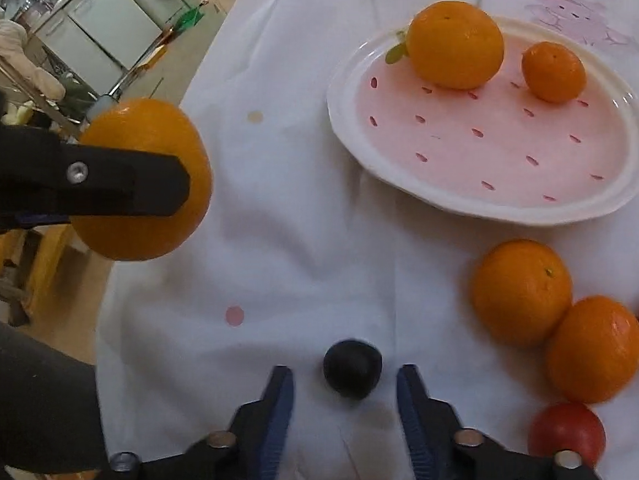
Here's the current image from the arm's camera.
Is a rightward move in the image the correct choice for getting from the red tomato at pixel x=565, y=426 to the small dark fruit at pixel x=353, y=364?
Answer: no
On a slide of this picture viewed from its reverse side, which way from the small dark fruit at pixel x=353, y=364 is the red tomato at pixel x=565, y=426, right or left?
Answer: left
